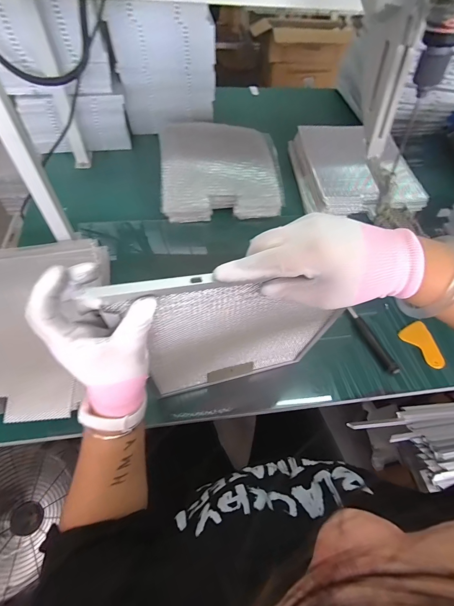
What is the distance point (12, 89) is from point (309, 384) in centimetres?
135.0

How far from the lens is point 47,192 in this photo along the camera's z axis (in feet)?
2.00

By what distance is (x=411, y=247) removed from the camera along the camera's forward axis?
253 millimetres

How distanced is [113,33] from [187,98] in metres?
0.22

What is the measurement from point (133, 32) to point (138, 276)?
0.65 meters

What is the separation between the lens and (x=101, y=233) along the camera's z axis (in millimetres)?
1042

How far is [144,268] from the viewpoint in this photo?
1116 mm

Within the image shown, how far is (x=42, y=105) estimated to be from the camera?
792mm

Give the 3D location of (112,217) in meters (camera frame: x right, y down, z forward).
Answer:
(-0.375, -0.277, 1.040)

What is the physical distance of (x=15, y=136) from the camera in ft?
1.69

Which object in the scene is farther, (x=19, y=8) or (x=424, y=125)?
(x=424, y=125)

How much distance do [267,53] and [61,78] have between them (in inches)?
77.69

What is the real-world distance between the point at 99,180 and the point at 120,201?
8.2 cm

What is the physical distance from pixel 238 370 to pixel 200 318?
0.808ft

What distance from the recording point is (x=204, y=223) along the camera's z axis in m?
0.82

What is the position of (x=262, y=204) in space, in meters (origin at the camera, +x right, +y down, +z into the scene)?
(0.084, -0.228, 0.737)

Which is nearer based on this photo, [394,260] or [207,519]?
[394,260]

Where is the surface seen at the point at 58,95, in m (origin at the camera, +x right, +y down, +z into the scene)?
(-0.400, -0.488, 0.773)

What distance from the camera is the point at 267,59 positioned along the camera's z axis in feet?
7.29

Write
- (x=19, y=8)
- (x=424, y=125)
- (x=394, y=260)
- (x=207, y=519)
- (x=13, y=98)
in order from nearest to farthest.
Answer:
(x=394, y=260)
(x=207, y=519)
(x=19, y=8)
(x=13, y=98)
(x=424, y=125)

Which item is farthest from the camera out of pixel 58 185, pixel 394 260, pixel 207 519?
pixel 58 185

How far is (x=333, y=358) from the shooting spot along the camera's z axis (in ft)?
4.00

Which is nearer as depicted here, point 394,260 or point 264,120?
point 394,260
